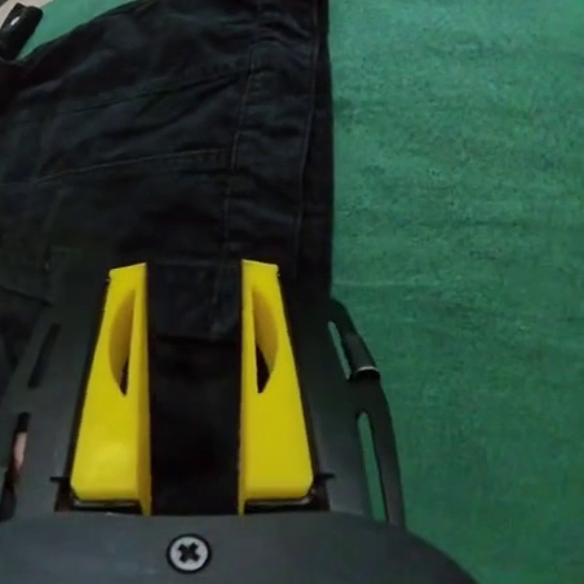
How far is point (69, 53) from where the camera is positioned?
11.23 inches

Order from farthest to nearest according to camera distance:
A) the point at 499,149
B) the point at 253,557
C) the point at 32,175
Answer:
the point at 32,175 > the point at 499,149 > the point at 253,557

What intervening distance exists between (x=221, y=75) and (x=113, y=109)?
10.8cm

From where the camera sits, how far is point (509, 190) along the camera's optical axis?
0.592ft

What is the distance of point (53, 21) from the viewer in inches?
13.22

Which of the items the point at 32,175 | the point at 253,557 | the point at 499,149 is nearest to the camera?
the point at 253,557

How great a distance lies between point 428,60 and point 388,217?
113mm

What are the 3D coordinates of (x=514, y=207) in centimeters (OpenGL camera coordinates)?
(12.3, 4.3, -17.9)

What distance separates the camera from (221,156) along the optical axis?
0.213 metres

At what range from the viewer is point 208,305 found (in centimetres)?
19.9

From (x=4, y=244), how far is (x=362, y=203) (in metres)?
0.318

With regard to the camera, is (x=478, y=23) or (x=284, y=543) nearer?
(x=284, y=543)

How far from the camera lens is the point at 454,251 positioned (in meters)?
0.185

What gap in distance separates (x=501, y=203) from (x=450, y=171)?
0.033 m

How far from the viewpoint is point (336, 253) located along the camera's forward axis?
19.9 cm

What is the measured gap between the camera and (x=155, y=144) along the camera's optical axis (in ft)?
0.768

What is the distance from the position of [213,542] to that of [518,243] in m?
0.194

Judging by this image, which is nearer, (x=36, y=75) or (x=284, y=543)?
(x=284, y=543)

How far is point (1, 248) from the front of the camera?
0.270 meters

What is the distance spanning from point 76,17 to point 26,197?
10.18 inches

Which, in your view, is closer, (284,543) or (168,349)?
(284,543)

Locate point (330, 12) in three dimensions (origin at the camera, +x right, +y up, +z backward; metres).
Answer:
(0.040, 0.205, -0.226)

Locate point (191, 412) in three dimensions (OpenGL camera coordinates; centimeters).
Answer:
(-5.3, -6.8, -18.9)
